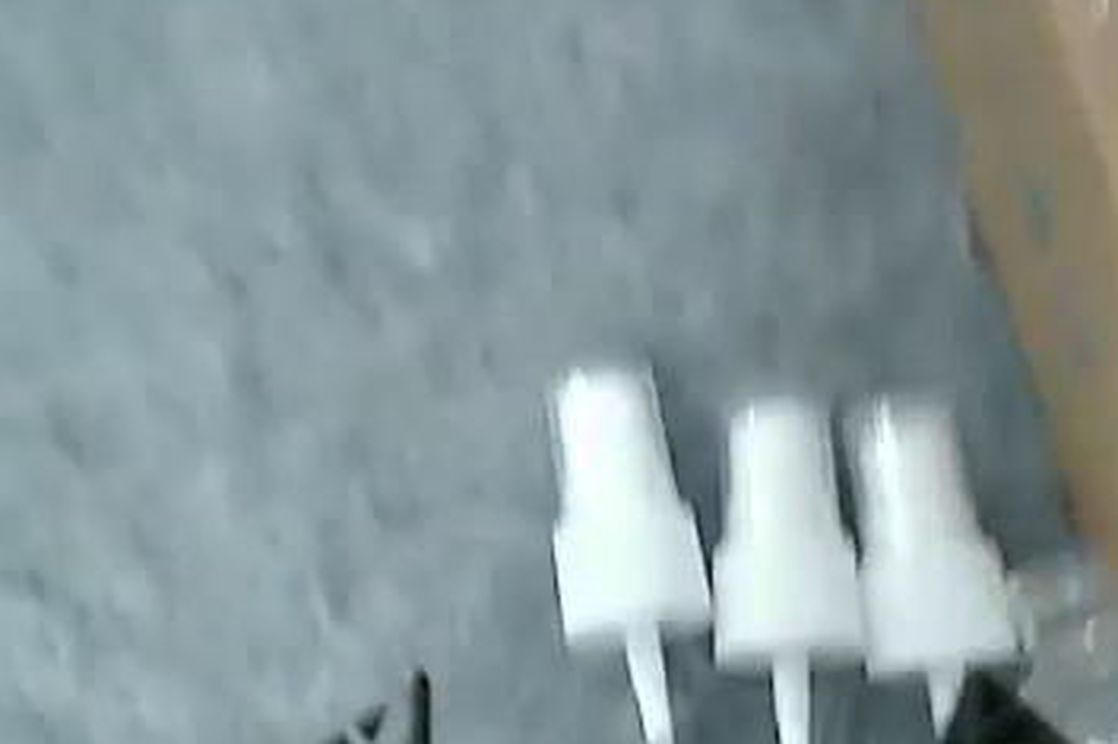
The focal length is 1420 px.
At its longest, the spray tops measures roughly 3.9 cm.
From the image, the width of the spray tops is estimated at 1.8 cm.
